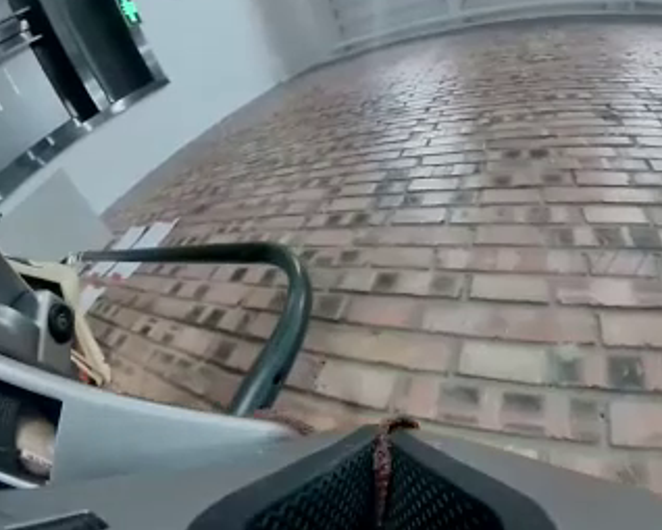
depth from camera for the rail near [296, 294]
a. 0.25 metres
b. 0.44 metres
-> a. 0.25 metres
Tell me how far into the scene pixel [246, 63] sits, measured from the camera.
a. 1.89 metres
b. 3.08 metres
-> b. 3.08 metres
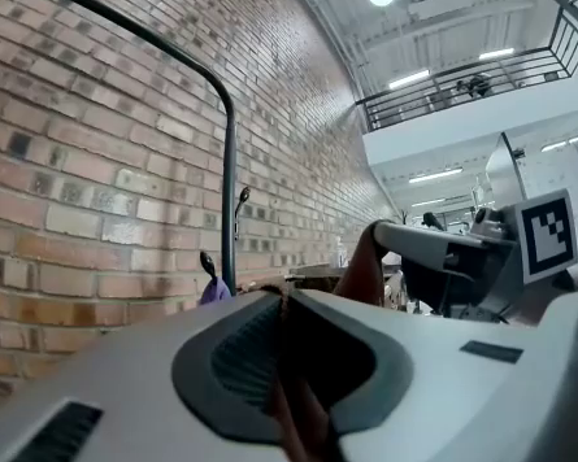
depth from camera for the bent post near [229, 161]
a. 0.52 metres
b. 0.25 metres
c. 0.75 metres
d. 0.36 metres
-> d. 0.36 metres
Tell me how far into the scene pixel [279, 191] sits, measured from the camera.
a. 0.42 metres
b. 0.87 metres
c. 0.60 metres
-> b. 0.87 metres
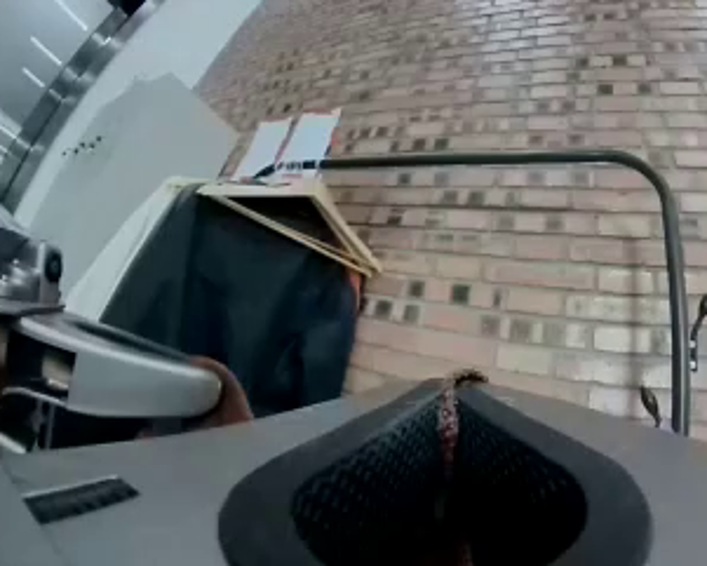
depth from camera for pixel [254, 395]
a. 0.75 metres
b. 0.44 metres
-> a. 0.75 metres
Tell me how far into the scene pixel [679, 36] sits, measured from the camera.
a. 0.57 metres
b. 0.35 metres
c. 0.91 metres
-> a. 0.57 metres
